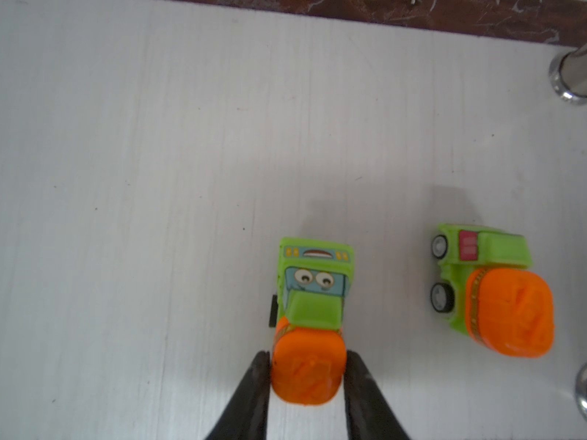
how far apart the point at 147,421 and the point at 397,164
(in inches)
About 6.3 inches
Taking 9.7 inches as the threshold, is the point at 333,118 beyond it from the camera?
No
Is the point at 463,352 less than 10 inches away from where the picture was taken?
Yes
If I'm looking through this camera, how far away is the point at 147,421 in inches?
About 4.3 inches
